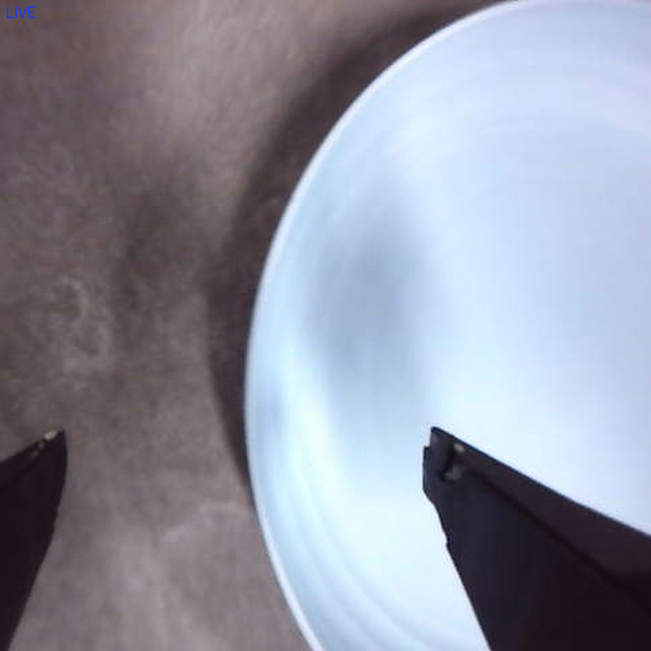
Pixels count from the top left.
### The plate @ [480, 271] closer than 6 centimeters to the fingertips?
no

